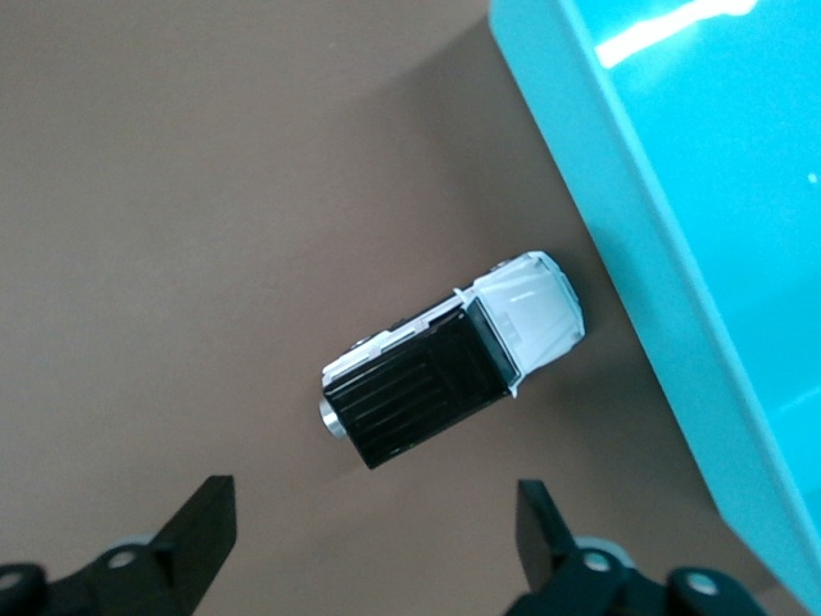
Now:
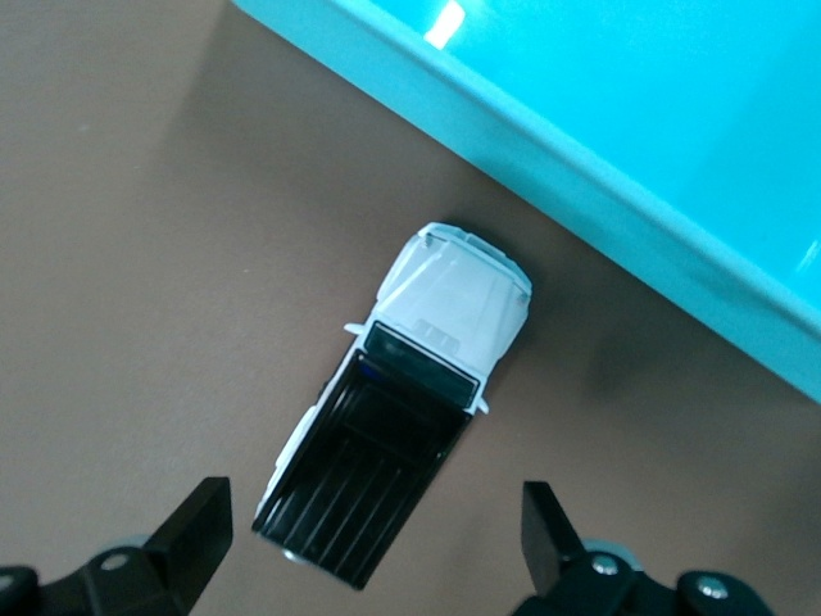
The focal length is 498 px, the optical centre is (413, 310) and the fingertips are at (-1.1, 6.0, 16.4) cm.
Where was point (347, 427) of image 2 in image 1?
[429, 355]
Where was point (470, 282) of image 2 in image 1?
[550, 306]
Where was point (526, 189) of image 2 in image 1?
[616, 265]
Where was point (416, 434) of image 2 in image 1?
[470, 384]
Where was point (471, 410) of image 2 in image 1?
[510, 389]
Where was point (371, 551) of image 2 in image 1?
[394, 445]
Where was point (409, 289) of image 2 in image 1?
[509, 288]
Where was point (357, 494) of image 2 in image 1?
[408, 403]
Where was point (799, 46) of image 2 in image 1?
out of view
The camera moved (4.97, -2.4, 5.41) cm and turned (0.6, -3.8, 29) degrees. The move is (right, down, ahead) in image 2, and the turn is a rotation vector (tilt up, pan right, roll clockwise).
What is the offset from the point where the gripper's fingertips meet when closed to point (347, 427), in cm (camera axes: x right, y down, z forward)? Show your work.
Same point in image 1: (429, 355)
Lens distortion: small
Corrected for the turn = (429, 355) rotated by (-0.6, 3.8, -29) degrees = (482, 339)
Disparity in x = 482 − 347 = 135 px
Pixels from centre = 482 − 413 = 69 px
Depth = (focal length × move right − pixels from centre × move ahead) / disparity = (498 × 4.97 − 69 × 5.41) / 135 = (2475.06 − 373.29) / 135 = 2101.77 / 135 = 15.6 cm
Right of the camera = (x − centre x) × depth / focal length = (347 − 413) × 15.6 / 498 = -2.1 cm
Down from the camera = (y − centre y) × depth / focal length = (427 − 310) × 15.6 / 498 = 3.7 cm
From the fingertips = (right, down, depth) − fingertips = (-2.1, 3.7, 15.6) − (-1.1, 6.0, 16.4) = (-1.0, -2.3, -0.8) cm
Between the fingers? no
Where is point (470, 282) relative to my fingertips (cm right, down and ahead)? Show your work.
Same point in image 1: (550, 306)
Lens distortion: small
Corrected for the turn = (550, 306) rotated by (-0.6, 3.8, -29) degrees = (566, 236)
Disparity in x = 566 − 470 = 96 px
Pixels from centre = 566 − 413 = 153 px
Depth = (focal length × move right − pixels from centre × move ahead) / disparity = (498 × 4.97 − 153 × 5.41) / 96 = (2475.06 − 827.73) / 96 = 1647.33 / 96 = 17.2 cm
Right of the camera = (x − centre x) × depth / focal length = (470 − 413) × 17.2 / 498 = 2.0 cm
Down from the camera = (y − centre y) × depth / focal length = (282 − 310) × 17.2 / 498 = -1.0 cm
From the fingertips = (right, down, depth) − fingertips = (2.0, -1.0, 17.2) − (-1.1, 6.0, 16.4) = (3.1, -7.0, 0.8) cm
Between the fingers? no
